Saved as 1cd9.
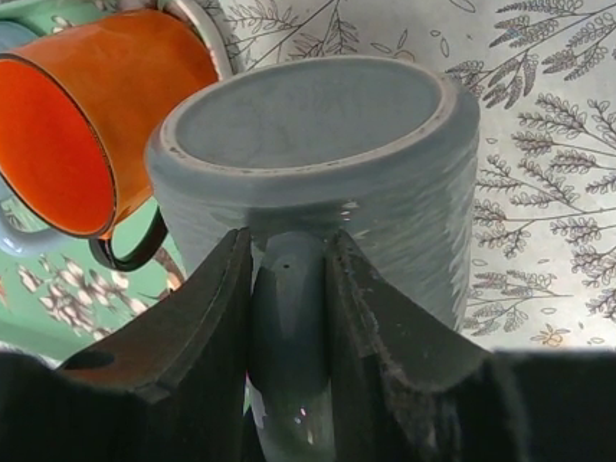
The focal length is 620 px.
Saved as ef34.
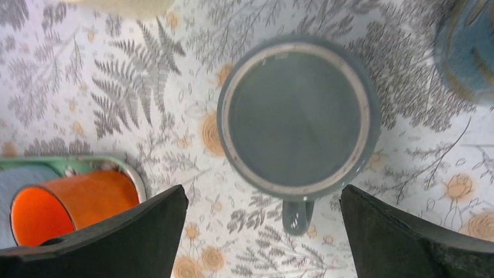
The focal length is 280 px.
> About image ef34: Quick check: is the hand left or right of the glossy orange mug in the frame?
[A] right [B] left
A
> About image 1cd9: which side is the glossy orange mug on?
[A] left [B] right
A
